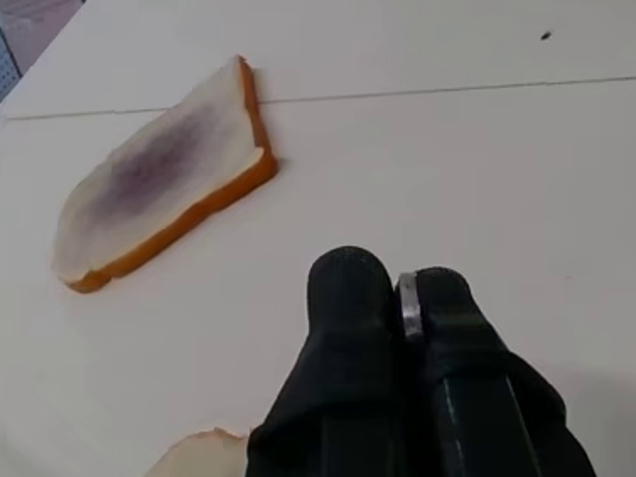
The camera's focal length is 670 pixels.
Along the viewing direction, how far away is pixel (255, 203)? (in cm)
29.6 centimeters, roughly.
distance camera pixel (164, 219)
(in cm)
About 31.0 centimeters from the camera.
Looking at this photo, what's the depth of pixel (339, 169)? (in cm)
The camera is 27.4 centimeters from pixel (339, 169).
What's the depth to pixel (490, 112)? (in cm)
24.3 centimeters.
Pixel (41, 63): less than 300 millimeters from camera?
No.
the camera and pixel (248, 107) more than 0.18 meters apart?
Yes.
